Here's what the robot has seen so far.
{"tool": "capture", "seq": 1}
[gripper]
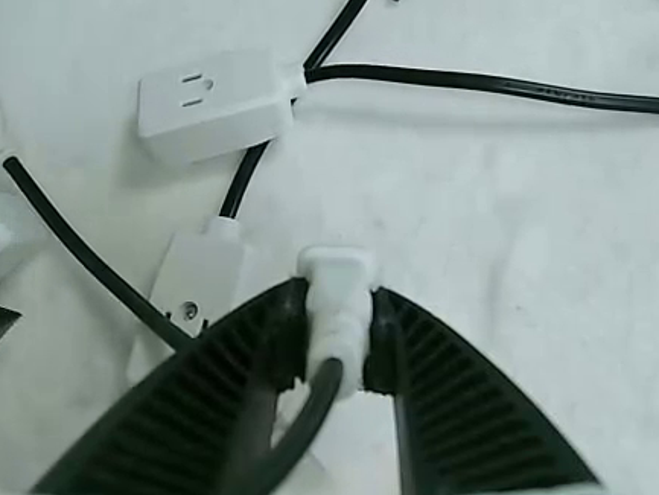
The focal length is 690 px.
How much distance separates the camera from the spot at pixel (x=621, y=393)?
7.8 inches

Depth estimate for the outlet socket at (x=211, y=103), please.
8.6 inches

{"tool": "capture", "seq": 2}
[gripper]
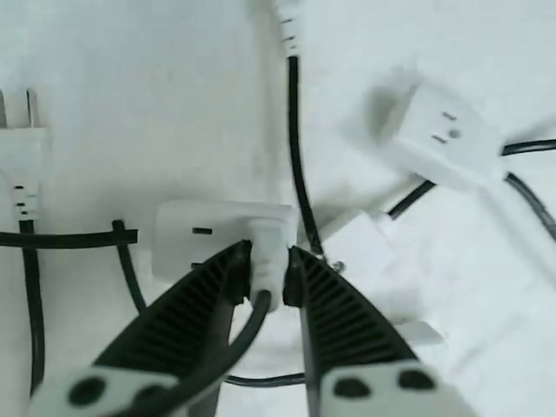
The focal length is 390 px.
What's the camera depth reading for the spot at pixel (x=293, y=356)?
7.4 inches

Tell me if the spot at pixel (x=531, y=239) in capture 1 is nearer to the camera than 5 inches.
No

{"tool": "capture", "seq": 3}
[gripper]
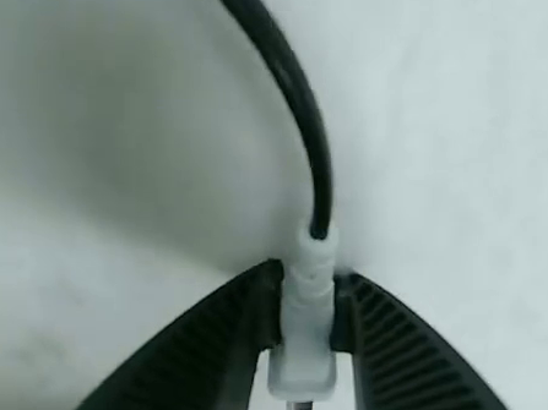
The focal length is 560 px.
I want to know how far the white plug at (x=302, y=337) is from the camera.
4.9 inches

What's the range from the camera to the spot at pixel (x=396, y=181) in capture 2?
7.4 inches

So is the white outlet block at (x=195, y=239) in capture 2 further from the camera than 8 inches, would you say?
No

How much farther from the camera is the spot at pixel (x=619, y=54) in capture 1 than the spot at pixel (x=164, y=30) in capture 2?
2.0 inches

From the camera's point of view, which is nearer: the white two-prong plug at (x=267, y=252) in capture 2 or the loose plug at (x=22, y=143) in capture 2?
The white two-prong plug

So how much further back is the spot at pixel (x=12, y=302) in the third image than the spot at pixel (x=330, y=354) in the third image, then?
0.9 inches

